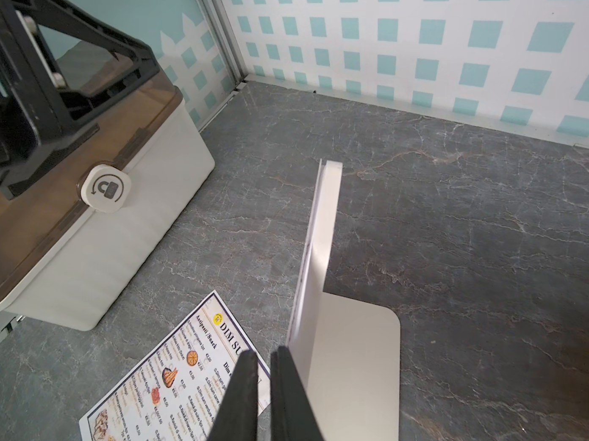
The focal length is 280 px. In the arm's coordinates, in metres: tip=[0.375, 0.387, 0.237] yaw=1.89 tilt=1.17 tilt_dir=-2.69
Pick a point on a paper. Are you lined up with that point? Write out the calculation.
Paper: at (145, 430)
Going straight down, the gripper lands at: (339, 429)
Offset right in the picture ~ -0.208 m
Offset up in the picture ~ 0.001 m
Picture right, in the arm's axes = (cos(yaw), sin(yaw)) = (cos(1.89), sin(1.89)) = (-0.314, 0.949)
Picture up, in the arm's axes = (-sin(yaw), cos(yaw)) = (-0.949, -0.314)
Move = offset right * picture right + offset up * picture up = -0.208 * (-0.314, 0.949) + 0.001 * (-0.949, -0.314) = (0.064, -0.198) m
Target = tip + move = (0.375, 0.387) + (0.064, -0.198) = (0.439, 0.189) m
Length of the move = sqrt(0.064**2 + (-0.198)**2) = 0.208 m
Lined up (within 0.02 m)? 0.208 >= 0.02, so no
